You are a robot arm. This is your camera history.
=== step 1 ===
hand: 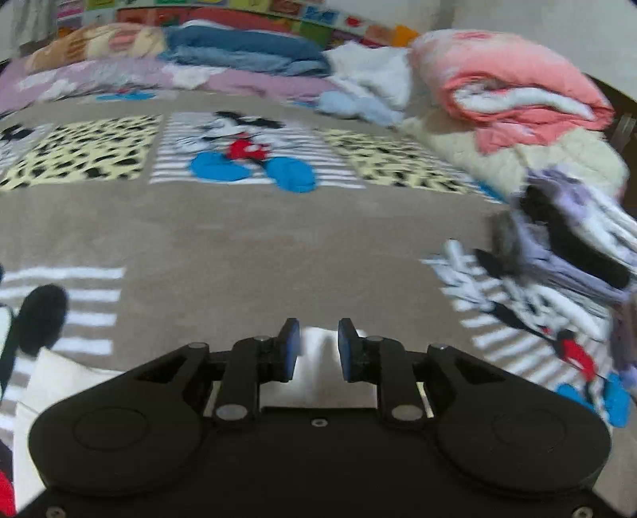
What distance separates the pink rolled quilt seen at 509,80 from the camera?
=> 51.6 centimeters.
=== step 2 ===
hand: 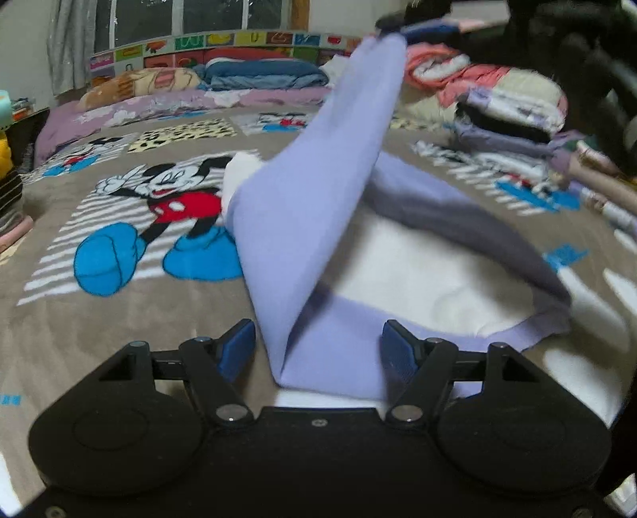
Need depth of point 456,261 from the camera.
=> 23.3 centimeters.
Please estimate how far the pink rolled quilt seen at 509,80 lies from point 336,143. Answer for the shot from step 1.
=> 47.7 centimeters.
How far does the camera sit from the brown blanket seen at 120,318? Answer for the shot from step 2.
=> 16.4 centimeters.
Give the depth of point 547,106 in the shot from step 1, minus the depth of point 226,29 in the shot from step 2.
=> -70.9 centimeters.
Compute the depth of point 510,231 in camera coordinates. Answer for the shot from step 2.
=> 25.5 centimeters.
